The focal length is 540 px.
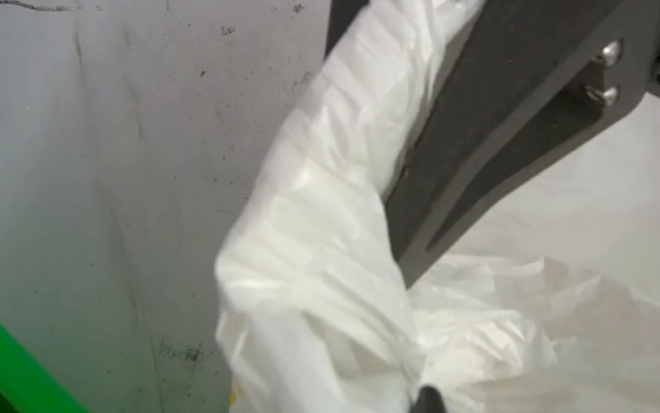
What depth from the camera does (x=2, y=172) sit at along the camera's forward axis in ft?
1.32

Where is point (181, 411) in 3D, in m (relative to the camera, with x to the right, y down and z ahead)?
(-0.076, 0.099, 0.333)

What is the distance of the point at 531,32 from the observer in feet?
0.27

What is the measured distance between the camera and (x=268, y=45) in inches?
15.95

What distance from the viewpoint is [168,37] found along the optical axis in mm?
420

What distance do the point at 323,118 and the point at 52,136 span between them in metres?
0.37

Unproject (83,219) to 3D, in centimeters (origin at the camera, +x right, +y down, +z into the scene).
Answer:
(-15.1, 0.3, 38.0)

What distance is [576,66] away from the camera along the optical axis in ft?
0.27

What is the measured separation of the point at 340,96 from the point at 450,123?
0.02 m

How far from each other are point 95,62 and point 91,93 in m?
0.03

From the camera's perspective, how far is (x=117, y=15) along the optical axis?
434 millimetres

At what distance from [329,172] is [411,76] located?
2.0 cm

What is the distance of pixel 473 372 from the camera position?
12.5cm

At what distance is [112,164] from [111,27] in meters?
0.11

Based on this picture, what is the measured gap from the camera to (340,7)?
0.10 m

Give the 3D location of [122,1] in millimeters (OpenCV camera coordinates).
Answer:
(-160, -153, 439)

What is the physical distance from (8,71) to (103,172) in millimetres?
117

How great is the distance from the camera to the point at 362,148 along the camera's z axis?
0.09 meters
